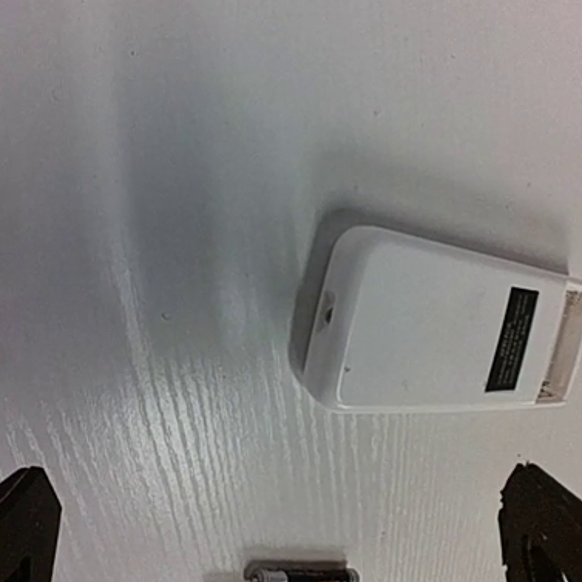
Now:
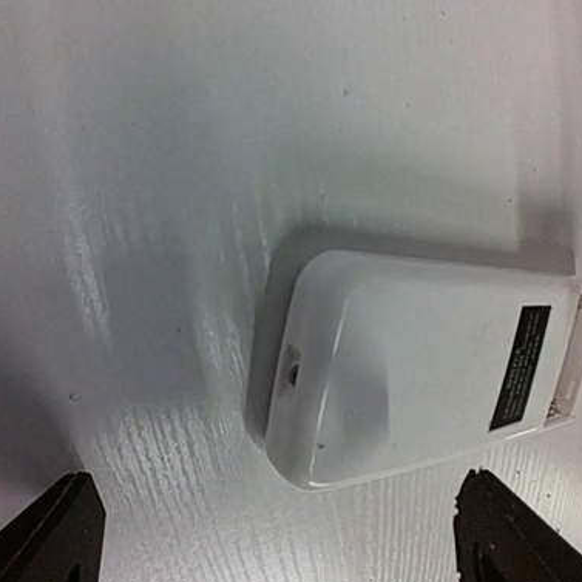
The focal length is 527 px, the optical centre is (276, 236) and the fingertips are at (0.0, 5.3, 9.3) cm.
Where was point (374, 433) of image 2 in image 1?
[388, 370]
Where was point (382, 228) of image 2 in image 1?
[405, 217]
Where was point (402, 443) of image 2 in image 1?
[411, 384]
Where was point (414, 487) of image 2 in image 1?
[422, 437]
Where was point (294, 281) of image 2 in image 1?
[332, 246]
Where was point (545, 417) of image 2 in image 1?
[537, 395]
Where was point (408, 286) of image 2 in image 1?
[417, 253]
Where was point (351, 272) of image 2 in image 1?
[374, 238]
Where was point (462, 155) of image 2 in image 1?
[469, 166]
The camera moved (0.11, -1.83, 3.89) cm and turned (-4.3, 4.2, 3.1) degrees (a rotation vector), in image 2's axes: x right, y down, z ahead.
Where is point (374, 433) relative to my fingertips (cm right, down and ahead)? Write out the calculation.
Same point in image 1: (388, 370)
Lens distortion: large, but it mostly cancels out here
Without the rotation = (388, 370) rotated by (4.3, -4.2, -3.1) degrees = (353, 322)
Shift in y = 322 − 433 = -111 px
Pixels from centre = 322 − 236 = 86 px
Depth = (focal length × move down − pixels from centre × move ahead) ÷ shift = (527 × (-1.83) − 86 × 3.89) ÷ (-111) = (-964.41 − 334.54) ÷ (-111) = -1298.95 ÷ (-111) = 11.7 cm
Right of the camera ≈ 2.3 cm
Down from the camera ≈ 4.6 cm
Offset = (right, down, depth) − fingertips = (2.3, 4.6, 11.7) − (0.0, 5.3, 9.3) = (2.3, -0.7, 2.4) cm
Between the fingers? no
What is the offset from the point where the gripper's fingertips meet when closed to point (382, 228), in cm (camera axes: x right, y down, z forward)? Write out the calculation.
Same point in image 1: (405, 217)
Lens distortion: small
Without the rotation = (405, 217) rotated by (4.3, -4.2, -3.1) degrees = (363, 172)
Shift in y = 172 − 228 = -56 px
Pixels from centre = 172 − 236 = -64 px
Depth = (focal length × move down − pixels from centre × move ahead) ÷ shift = (527 × (-1.83) − (-64) × 3.89) ÷ (-56) = (-964.41 − (-248.96)) ÷ (-56) = -715.45 ÷ (-56) = 12.8 cm
Right of the camera = (x − centre x) × depth ÷ focal length = (382 − 276) × 12.8 ÷ 527 = 2.6 cm
Down from the camera = (y − centre y) × depth ÷ focal length = (228 − 236) × 12.8 ÷ 527 = -0.2 cm
Offset = (right, down, depth) − fingertips = (2.6, -0.2, 12.8) − (0.0, 5.3, 9.3) = (2.6, -5.5, 3.5) cm
Between the fingers? no
